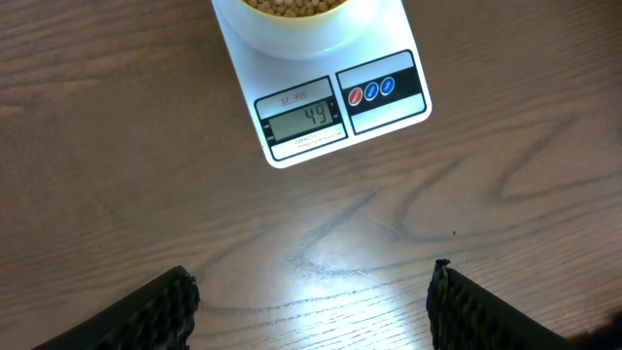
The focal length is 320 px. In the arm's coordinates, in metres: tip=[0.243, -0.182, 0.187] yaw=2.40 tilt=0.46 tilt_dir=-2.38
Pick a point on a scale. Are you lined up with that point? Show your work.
Scale: at (390, 107)
Where the gripper would land: (304, 212)
Gap right in the image ≈ 0.072 m
Gap up in the image ≈ 0.093 m
Image right, in the arm's axes = (cos(yaw), sin(yaw)) = (cos(2.40), sin(2.40)) = (-0.737, 0.675)
Image up, in the arm's axes = (-sin(yaw), cos(yaw)) = (-0.675, -0.737)
Move = gap right * image right + gap up * image up = 0.072 * (-0.737, 0.675) + 0.093 * (-0.675, -0.737) = (-0.116, -0.020) m
New position = tip + move = (0.243, -0.182) + (-0.116, -0.020) = (0.127, -0.202) m
Distance to move = sqrt((-0.116)^2 + (-0.020)^2) = 0.118 m
Lined up (within 0.02 m)? 0.118 >= 0.02, so no
